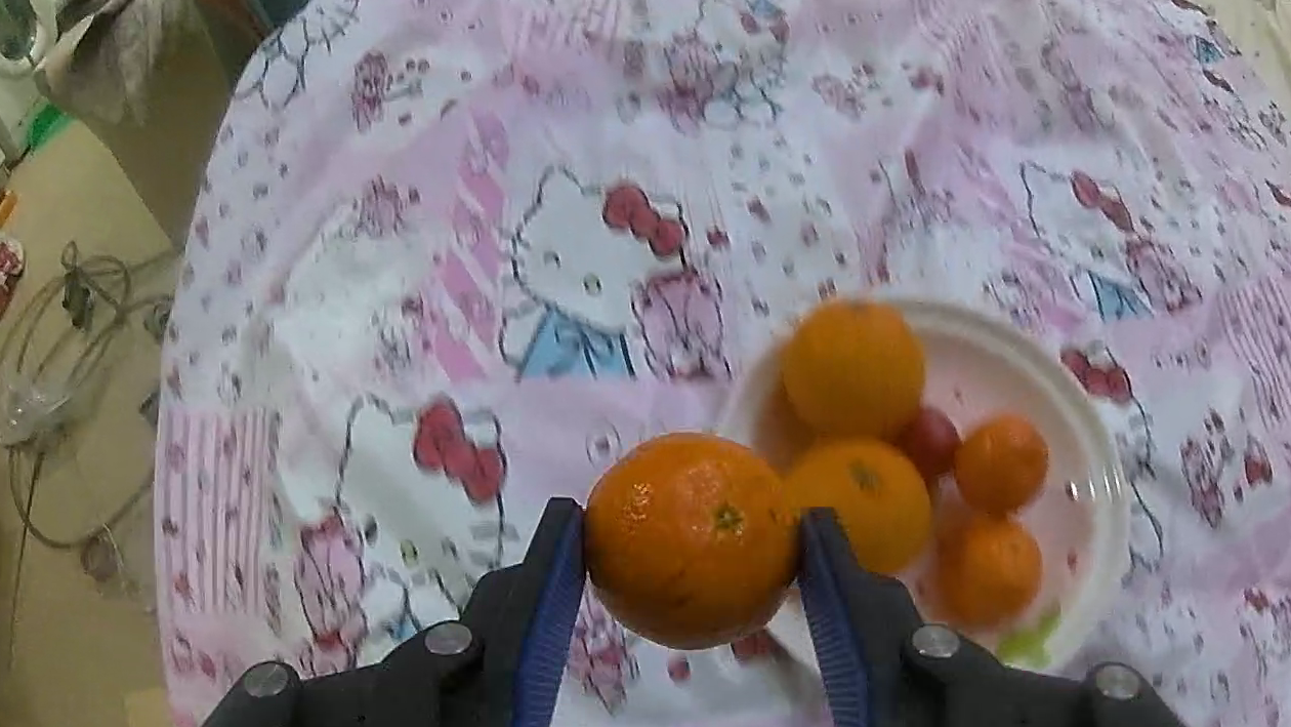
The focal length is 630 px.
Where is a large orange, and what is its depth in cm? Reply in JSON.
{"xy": [688, 528], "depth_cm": 10.5}
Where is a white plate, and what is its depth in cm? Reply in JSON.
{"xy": [984, 366], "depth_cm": 30.0}
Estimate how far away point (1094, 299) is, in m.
0.323
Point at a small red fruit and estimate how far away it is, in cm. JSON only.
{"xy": [927, 440], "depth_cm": 26.2}
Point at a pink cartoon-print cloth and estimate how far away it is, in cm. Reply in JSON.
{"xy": [563, 149], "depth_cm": 34.9}
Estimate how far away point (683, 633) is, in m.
0.107
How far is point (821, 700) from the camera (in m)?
0.221
